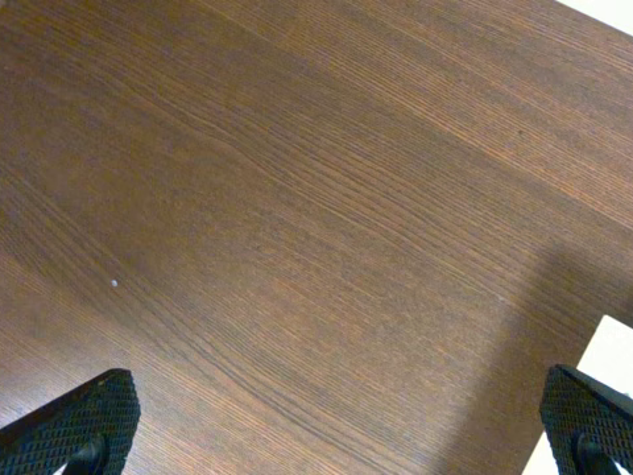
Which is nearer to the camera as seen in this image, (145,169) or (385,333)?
(385,333)

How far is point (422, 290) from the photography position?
342mm

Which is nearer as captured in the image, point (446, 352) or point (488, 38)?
point (446, 352)

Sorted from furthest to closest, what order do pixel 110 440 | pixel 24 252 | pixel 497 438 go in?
pixel 24 252
pixel 497 438
pixel 110 440

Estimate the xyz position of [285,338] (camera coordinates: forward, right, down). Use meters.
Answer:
(0.352, -0.025, 0.082)

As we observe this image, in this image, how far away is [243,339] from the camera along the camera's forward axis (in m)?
0.36

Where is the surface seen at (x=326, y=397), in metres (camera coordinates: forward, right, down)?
(0.342, 0.008, 0.128)

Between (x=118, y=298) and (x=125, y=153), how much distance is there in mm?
127

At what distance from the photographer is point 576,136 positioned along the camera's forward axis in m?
0.34

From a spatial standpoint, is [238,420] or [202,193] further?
[202,193]

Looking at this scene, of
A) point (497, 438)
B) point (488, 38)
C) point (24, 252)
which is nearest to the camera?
point (497, 438)

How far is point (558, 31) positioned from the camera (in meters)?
0.35

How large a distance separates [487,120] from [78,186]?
1.179ft

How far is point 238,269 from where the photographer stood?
14.30 inches

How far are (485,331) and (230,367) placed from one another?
20.9cm

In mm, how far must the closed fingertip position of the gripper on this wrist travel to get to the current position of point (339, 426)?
270

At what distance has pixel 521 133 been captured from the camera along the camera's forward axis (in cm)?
34.6

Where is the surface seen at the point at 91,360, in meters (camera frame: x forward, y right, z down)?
(0.370, -0.189, 0.104)

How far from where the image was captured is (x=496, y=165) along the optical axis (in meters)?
0.35

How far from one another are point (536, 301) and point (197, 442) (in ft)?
0.97

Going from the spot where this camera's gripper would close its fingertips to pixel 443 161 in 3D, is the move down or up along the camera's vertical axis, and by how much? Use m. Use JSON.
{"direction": "up", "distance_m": 0.097}

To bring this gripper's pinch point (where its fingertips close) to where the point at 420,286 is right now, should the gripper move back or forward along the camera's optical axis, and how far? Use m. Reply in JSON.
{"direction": "forward", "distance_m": 0.248}

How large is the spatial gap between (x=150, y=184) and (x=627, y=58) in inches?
16.53

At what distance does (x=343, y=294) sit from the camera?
35.0cm

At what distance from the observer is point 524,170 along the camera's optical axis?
1.124 ft

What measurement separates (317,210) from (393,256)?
74 millimetres

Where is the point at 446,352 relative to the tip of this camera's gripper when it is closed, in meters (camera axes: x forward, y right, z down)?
(0.239, 0.098, 0.058)
